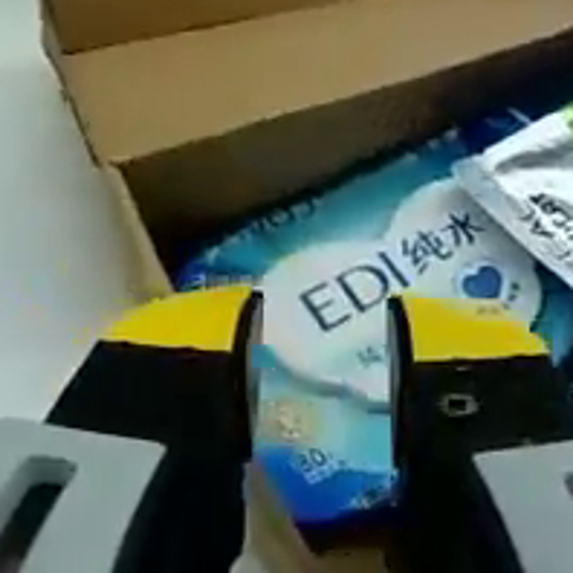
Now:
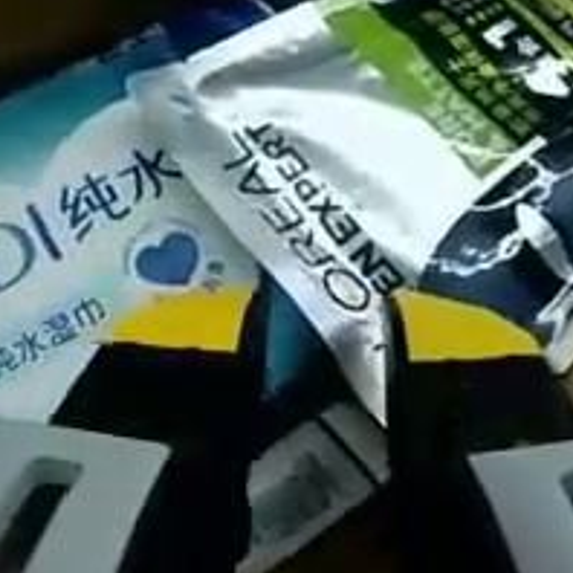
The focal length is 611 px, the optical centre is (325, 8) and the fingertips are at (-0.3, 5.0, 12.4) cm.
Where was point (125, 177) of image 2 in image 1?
[446, 232]
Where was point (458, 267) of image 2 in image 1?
out of view
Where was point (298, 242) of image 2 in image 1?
[571, 264]
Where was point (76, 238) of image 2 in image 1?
[418, 272]
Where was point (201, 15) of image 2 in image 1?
[481, 122]
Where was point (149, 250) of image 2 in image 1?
[469, 277]
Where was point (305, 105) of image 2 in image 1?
[563, 180]
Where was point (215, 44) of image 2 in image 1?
[498, 142]
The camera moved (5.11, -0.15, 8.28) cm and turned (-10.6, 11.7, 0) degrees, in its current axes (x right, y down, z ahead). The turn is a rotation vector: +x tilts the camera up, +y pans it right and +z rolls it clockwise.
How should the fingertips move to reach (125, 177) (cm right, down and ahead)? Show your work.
Same point in image 1: (446, 232)
Lens distortion: too large to triangulate
Estimated depth ≈ 14.8 cm
Right of the camera ≈ -5.2 cm
Down from the camera ≈ 4.4 cm
From the fingertips = (right, down, depth) - fingertips = (-5.2, 4.4, 14.8) - (-0.3, 5.0, 12.4) = (-4.9, -0.6, 2.4) cm
Would the fingertips close on that exact spot? no
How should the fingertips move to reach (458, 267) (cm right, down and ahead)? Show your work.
Same point in image 1: out of view, so can't triangulate
Estimated depth ≈ 13.4 cm
Right of the camera ≈ 3.2 cm
Down from the camera ≈ 6.2 cm
From the fingertips = (right, down, depth) - fingertips = (3.2, 6.2, 13.4) - (-0.3, 5.0, 12.4) = (3.5, 1.2, 1.0) cm
Would the fingertips close on that exact spot? maybe
